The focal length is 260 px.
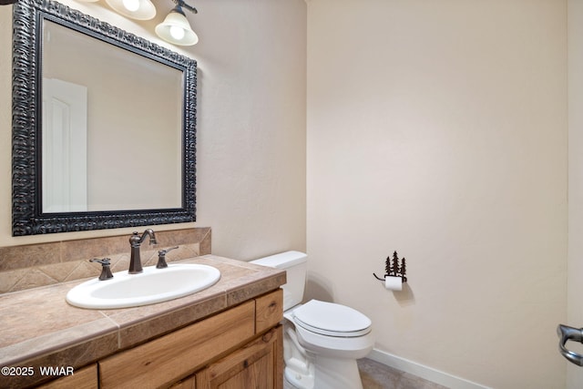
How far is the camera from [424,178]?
68.8 inches

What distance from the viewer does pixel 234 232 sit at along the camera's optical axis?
5.38ft

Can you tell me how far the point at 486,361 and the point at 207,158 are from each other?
202 centimetres

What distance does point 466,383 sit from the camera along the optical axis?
1.61 metres

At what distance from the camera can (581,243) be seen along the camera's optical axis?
47.4 inches

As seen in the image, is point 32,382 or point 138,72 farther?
point 138,72

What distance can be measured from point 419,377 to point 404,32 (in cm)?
233

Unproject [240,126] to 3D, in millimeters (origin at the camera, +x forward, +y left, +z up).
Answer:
(1679, 327, 434)

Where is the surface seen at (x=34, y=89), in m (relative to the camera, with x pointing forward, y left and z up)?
(0.93, 0.90, 0.37)

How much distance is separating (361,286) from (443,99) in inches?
55.4

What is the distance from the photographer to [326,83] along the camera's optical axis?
2.19 metres

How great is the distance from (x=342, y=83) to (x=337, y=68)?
0.44 ft

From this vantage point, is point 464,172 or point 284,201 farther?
point 284,201

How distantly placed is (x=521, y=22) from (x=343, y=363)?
6.97ft

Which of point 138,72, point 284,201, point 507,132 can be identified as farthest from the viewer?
point 284,201

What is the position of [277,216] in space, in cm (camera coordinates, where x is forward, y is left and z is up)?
(197, 11, -16)

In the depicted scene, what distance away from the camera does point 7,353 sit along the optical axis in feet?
1.72

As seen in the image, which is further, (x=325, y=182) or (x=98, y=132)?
(x=325, y=182)

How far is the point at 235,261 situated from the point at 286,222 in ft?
2.59

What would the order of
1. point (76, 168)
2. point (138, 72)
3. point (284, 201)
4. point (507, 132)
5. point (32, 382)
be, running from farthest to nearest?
point (284, 201) > point (507, 132) > point (138, 72) > point (76, 168) > point (32, 382)

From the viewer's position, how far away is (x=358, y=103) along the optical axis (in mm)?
2016

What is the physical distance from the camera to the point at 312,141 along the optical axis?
2260mm

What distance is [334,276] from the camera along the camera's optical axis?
214 centimetres
